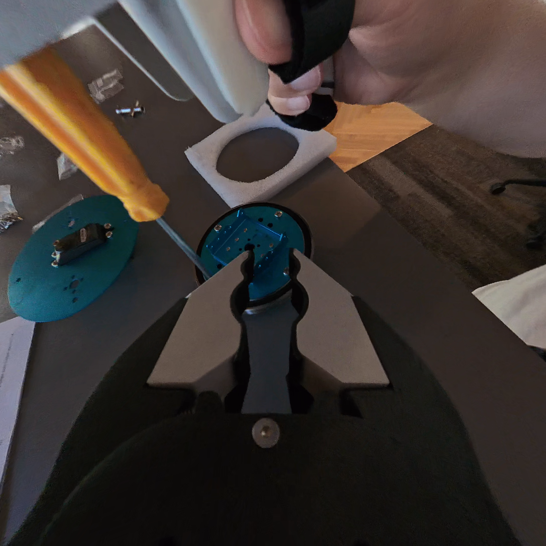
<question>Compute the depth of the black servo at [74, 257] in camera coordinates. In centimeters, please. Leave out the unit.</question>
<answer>18.9</answer>
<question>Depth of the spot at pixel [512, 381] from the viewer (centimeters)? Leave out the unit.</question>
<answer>12.4</answer>
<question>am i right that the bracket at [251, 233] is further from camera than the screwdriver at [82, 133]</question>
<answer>yes</answer>
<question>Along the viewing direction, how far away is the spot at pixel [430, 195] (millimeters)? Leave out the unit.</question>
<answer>1513</answer>
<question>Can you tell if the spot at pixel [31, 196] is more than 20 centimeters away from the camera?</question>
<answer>yes</answer>
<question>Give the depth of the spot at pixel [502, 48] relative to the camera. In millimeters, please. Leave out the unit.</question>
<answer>108</answer>
